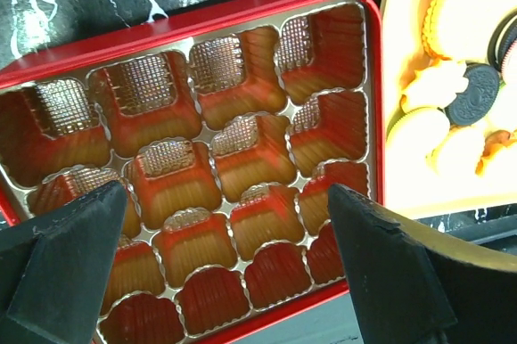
Question: To move the yellow tray located at (414, 192) toward the frame edge it is already nearest, should the wrist yaw left or right?
Answer: left

Question: Hand placement for shoving the black cookie located at (472, 103) toward the gripper: right or left side of it, from the camera's view?
Answer: right

